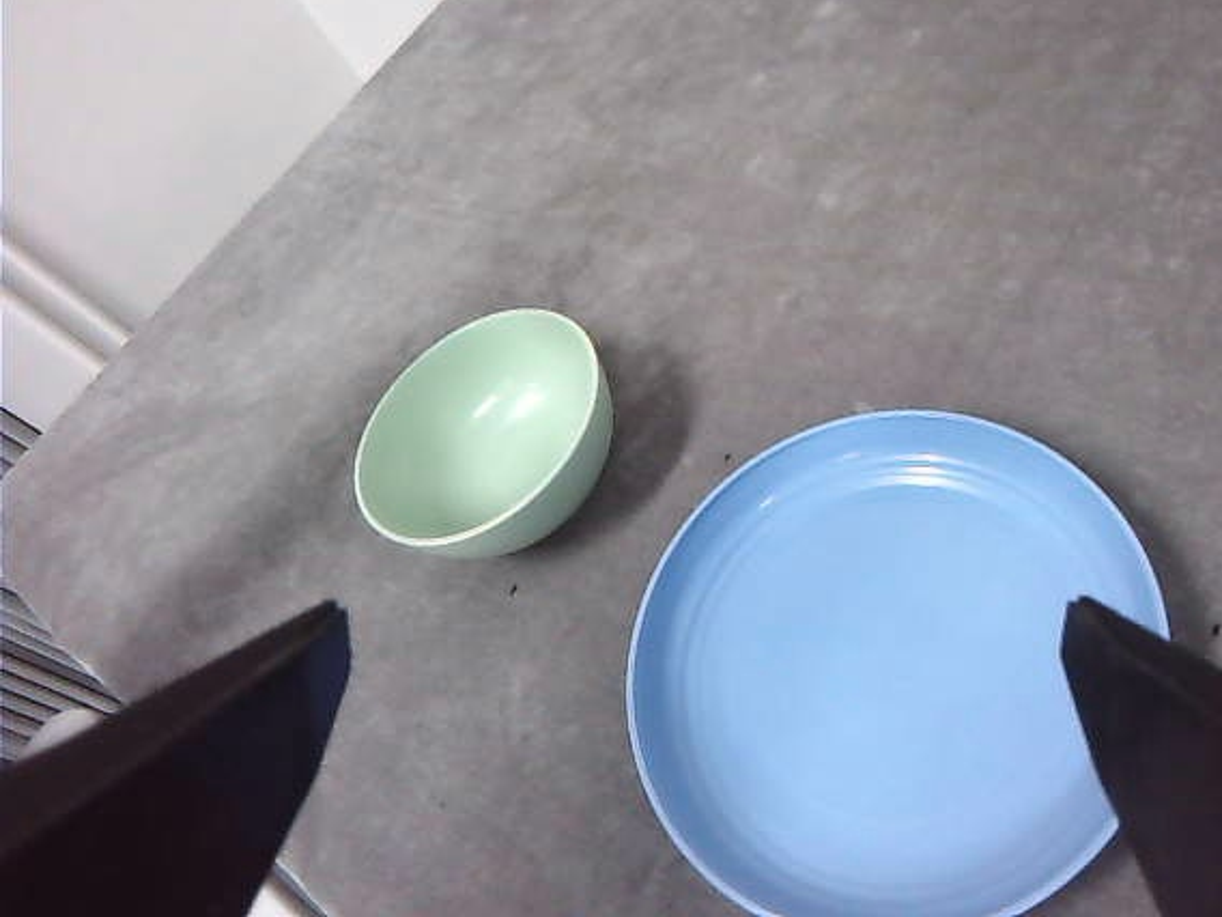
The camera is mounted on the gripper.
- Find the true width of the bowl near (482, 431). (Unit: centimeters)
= 13.2
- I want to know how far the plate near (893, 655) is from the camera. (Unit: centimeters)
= 37.1
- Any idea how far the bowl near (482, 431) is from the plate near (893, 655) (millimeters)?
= 268
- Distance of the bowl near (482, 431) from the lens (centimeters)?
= 53.6
